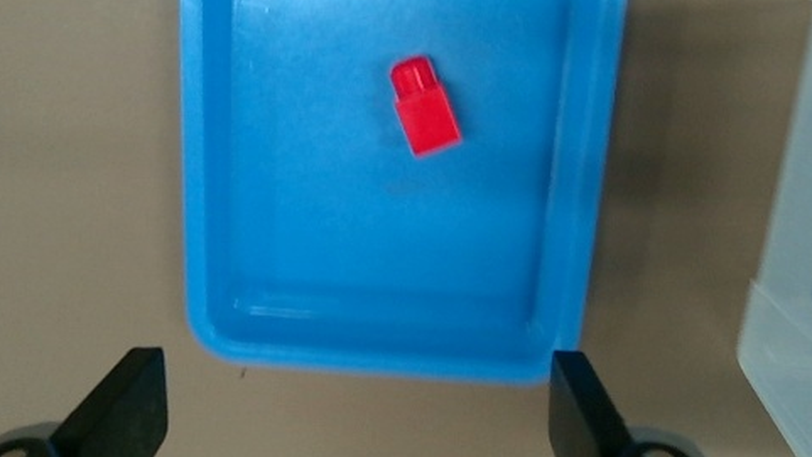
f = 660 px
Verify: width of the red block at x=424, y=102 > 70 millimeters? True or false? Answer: False
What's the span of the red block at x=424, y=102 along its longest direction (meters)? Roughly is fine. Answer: 0.06 meters
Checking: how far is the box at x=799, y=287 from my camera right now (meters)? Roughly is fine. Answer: 0.39 meters
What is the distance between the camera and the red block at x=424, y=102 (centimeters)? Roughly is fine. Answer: 39 centimeters
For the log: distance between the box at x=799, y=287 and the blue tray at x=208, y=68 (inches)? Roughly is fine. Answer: 15 inches
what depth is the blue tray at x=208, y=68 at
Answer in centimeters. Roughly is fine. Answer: 41 centimeters
